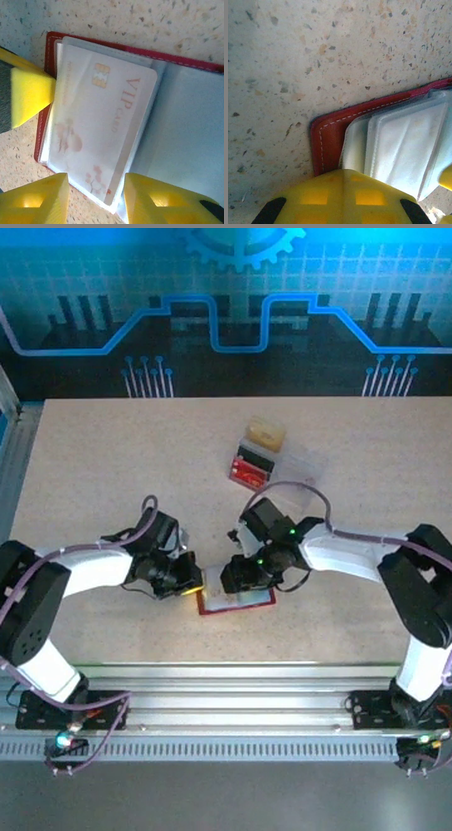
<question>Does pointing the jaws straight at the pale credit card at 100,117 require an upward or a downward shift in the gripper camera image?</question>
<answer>up</answer>
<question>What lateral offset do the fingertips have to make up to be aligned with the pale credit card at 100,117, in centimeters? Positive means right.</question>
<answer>0.2</answer>
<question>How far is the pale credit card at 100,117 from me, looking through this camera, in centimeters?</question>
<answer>10.0</answer>
